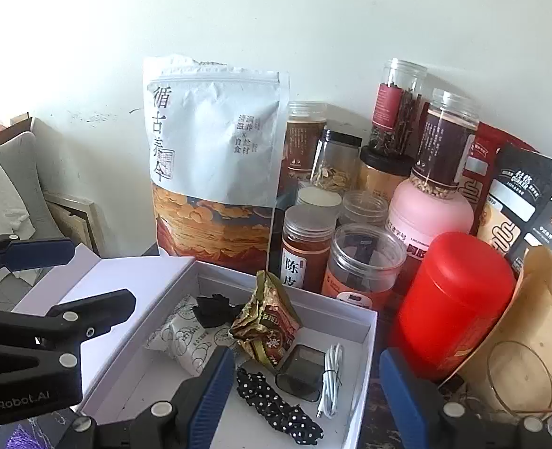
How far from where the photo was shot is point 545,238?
0.201 m

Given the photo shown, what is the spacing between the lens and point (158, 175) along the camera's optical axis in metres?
0.342

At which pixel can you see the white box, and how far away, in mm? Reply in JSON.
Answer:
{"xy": [356, 420], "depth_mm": 195}

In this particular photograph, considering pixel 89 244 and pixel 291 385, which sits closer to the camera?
pixel 291 385

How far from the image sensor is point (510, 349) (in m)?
0.195

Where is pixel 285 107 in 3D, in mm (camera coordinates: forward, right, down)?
(259, 7, -111)

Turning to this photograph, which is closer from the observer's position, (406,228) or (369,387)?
(369,387)

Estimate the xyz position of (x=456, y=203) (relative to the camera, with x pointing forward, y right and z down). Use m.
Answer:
(0.291, 0.208, -0.032)

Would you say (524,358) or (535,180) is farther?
(535,180)

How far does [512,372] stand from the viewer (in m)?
0.194

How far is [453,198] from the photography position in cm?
29.8

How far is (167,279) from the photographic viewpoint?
1.025 ft

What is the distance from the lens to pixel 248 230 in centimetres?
33.0

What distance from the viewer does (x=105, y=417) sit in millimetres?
196

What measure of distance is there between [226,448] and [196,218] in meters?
0.248

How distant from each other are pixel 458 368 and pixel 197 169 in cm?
34.3

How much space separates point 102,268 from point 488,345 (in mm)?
521

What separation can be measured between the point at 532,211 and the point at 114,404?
480mm
